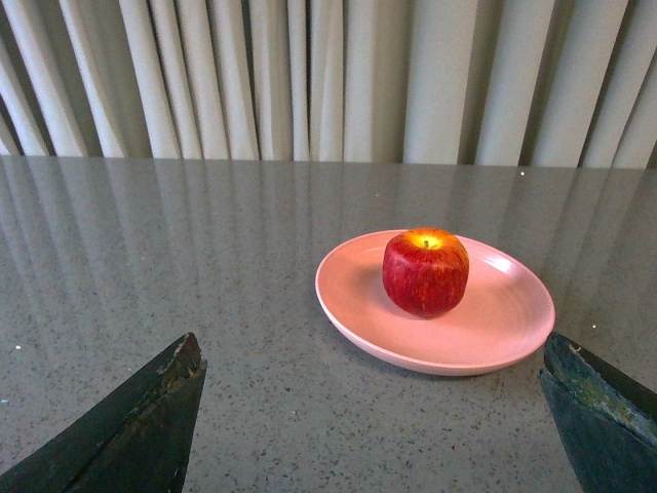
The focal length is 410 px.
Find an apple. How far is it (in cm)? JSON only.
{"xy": [425, 272], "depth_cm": 30.3}
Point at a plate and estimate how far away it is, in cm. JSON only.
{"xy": [484, 344], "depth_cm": 31.3}
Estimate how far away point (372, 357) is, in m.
0.304
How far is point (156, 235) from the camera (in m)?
0.475
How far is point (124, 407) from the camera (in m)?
0.072
